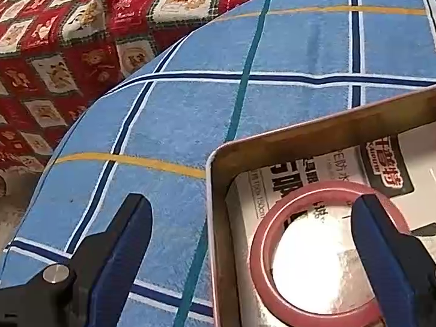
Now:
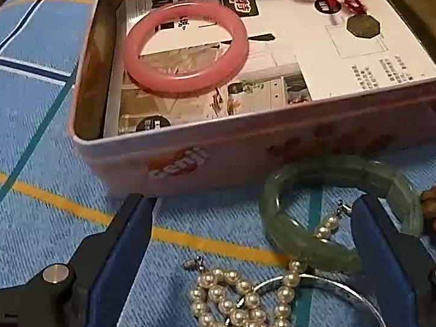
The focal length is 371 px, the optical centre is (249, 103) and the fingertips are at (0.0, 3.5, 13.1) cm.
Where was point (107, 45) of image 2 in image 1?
[224, 254]
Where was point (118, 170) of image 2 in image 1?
out of view
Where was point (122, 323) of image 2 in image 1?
out of view
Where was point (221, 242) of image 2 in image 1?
out of view
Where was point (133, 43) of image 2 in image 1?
[261, 256]
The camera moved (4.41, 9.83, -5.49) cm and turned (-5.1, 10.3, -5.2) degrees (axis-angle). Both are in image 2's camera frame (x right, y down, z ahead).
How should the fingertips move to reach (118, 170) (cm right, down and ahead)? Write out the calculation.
In image 1: out of view, so can't triangulate
Depth ≈ 15.0 cm
Right of the camera ≈ -5.6 cm
Down from the camera ≈ 2.9 cm
From the fingertips = (right, down, depth) − fingertips = (-5.6, 2.9, 15.0) − (0.0, 3.5, 13.1) = (-5.6, -0.6, 1.9) cm
Between the fingers? no
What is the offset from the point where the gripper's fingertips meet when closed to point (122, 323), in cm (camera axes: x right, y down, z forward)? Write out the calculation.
In image 1: out of view, so can't triangulate
Depth ≈ 12.6 cm
Right of the camera ≈ -5.2 cm
Down from the camera ≈ 9.0 cm
From the fingertips = (right, down, depth) − fingertips = (-5.2, 9.0, 12.6) − (0.0, 3.5, 13.1) = (-5.2, 5.5, -0.5) cm
Between the fingers? no
